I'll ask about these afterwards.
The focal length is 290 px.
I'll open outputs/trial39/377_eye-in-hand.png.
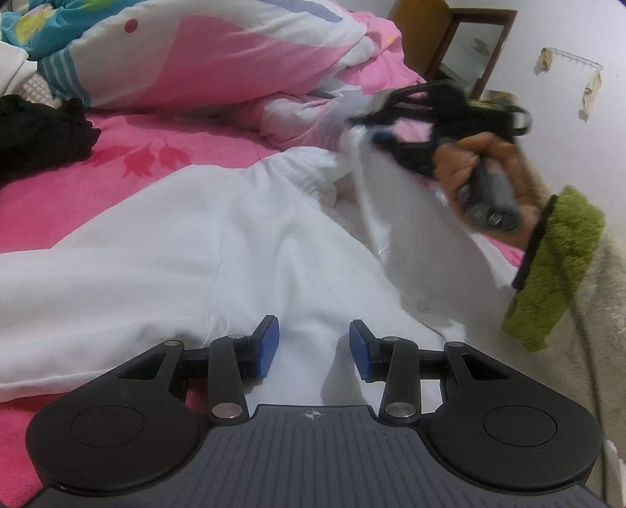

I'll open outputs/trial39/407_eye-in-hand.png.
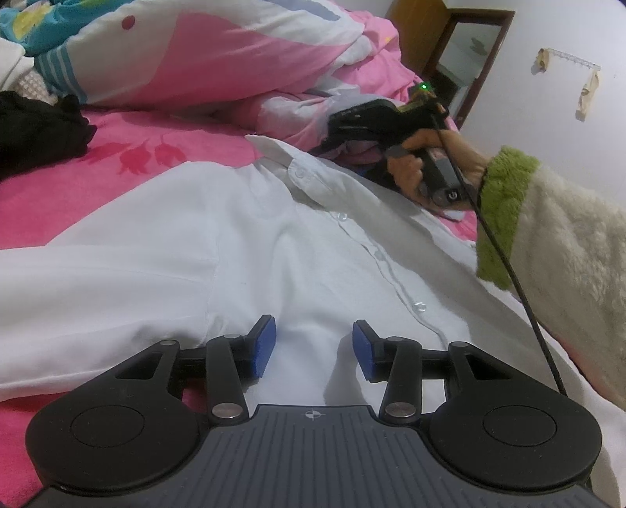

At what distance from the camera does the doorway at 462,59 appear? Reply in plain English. Maybe 1946mm.
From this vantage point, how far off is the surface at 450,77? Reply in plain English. Around 2103mm.
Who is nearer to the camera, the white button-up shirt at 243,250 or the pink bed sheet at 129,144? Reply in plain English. Closer: the white button-up shirt
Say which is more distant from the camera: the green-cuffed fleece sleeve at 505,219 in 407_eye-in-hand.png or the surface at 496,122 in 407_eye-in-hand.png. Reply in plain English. The surface at 496,122 in 407_eye-in-hand.png lies farther out.
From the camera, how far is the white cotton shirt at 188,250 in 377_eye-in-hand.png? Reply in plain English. Approximately 150mm.
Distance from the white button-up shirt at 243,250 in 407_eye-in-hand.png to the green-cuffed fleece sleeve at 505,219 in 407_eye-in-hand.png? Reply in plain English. Around 210mm, point to point.
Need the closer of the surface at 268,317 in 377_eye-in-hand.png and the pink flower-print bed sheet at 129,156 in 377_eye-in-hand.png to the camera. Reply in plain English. The surface at 268,317 in 377_eye-in-hand.png, I think.
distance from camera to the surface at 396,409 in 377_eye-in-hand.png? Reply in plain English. Approximately 61mm.
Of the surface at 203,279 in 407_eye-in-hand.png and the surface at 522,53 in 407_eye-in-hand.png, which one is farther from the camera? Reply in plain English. Probably the surface at 522,53 in 407_eye-in-hand.png.
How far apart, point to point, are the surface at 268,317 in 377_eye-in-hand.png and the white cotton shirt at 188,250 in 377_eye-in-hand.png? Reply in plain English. roughly 62mm
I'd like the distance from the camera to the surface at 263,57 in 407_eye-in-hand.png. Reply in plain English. About 344mm.
